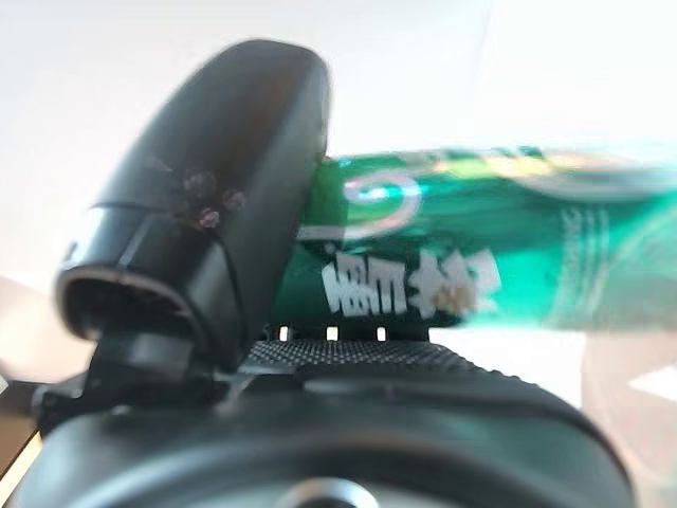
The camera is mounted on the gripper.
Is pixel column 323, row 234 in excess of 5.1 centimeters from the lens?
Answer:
yes
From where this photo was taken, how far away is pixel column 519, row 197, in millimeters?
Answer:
Along the camera's viewing axis, pixel column 519, row 197 is 78 millimeters out.
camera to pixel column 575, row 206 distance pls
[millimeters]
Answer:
The camera is separated from pixel column 575, row 206 by 78 millimeters.
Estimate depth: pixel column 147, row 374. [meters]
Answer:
Pixel column 147, row 374 lies at roughly 0.050 meters from the camera.
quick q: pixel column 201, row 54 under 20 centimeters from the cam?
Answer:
no
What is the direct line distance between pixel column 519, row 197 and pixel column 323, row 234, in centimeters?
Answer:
The Euclidean distance from pixel column 519, row 197 to pixel column 323, row 234 measures 4.9 centimeters.
